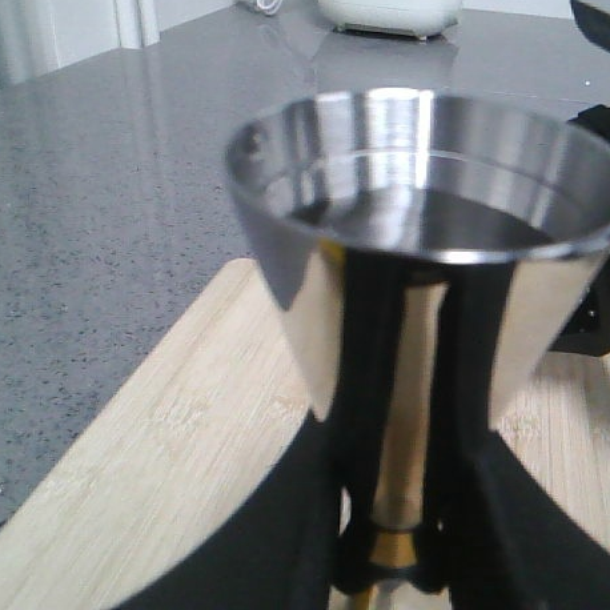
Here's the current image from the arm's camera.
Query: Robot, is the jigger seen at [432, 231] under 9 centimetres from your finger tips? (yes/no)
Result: yes
